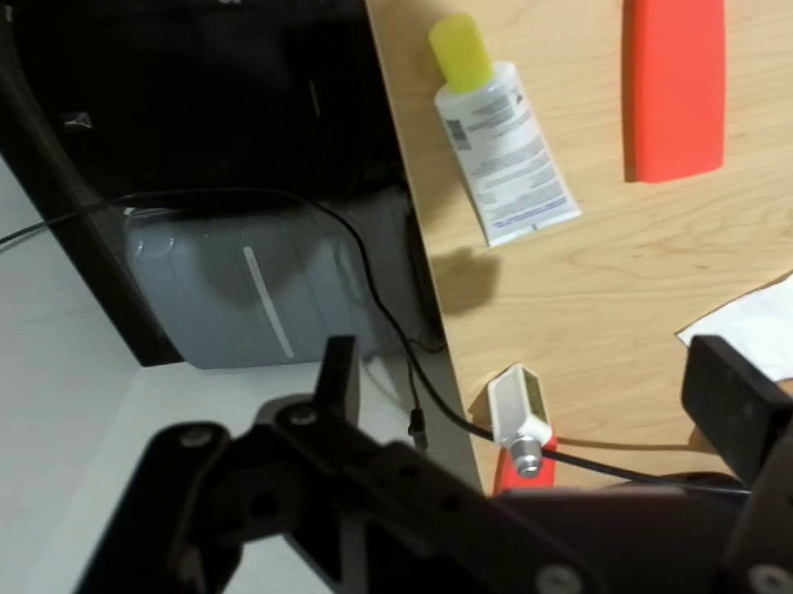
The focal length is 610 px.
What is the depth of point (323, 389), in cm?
12.7
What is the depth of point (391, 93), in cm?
30.2
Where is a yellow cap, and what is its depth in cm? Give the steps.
Pixel: (458, 44)
Opposite edges: (439, 63), (483, 44)
Span in the image = √((483 - 439)² + (63 - 44)²) = 48 px
Actual span ≈ 2.1 cm
Distance from the camera = focal length × actual span / span in the image = 610 × 2.1 / 48 = 26.7 cm
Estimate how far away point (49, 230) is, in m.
1.154
